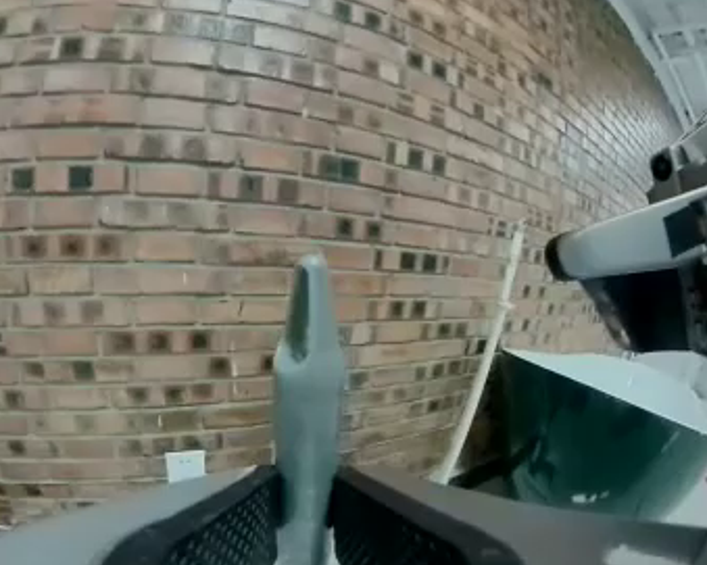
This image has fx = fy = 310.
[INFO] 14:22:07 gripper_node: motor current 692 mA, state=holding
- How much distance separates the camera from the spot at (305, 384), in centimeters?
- about 8.5 centimetres
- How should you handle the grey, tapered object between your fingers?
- Keep a steady, moderate grip on it and move slowly so its tip doesn't knock against anything.
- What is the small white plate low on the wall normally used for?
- It looks like a wall outlet, which is normally used for plugging in electrical devices.
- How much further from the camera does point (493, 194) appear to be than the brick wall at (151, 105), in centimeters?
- about 43.2 centimetres
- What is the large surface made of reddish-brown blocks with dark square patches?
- It is a brick wall.
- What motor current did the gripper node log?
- The gripper node logged a motor current of 692 mA.
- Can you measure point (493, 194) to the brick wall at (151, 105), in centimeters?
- about 85.6 centimetres
